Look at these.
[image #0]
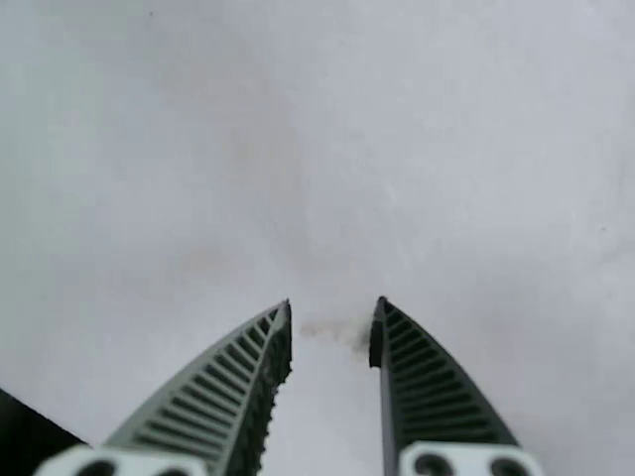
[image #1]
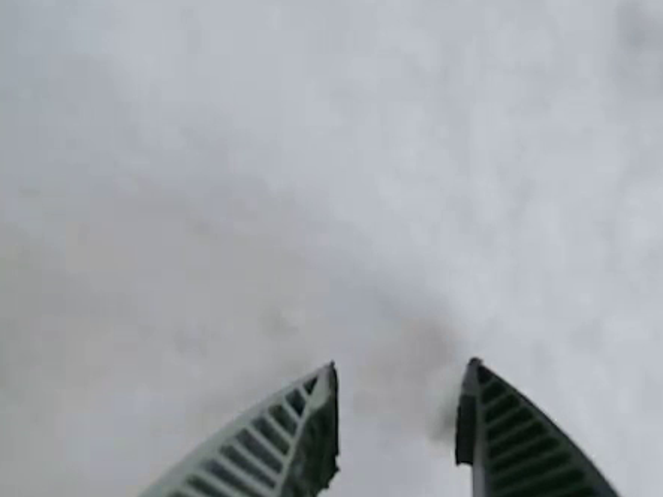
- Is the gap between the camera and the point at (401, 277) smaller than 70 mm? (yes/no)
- No
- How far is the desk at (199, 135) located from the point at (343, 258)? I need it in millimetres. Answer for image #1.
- Roughly 32 mm
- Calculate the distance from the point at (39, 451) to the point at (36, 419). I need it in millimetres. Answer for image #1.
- Roughly 7 mm
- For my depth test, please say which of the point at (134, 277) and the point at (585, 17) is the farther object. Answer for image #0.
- The point at (134, 277)
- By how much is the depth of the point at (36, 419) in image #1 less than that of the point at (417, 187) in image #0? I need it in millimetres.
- 38 mm
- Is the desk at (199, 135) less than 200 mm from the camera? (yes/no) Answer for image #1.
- Yes
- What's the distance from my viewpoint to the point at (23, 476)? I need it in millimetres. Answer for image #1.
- Roughly 140 mm
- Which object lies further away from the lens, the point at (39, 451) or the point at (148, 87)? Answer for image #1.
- The point at (39, 451)
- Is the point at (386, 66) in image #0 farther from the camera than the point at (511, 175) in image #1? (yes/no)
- Yes
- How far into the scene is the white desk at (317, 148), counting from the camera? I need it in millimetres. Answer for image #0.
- Roughly 175 mm
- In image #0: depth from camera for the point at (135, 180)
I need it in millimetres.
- Roughly 187 mm
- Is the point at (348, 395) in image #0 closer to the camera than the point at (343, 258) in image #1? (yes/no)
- No
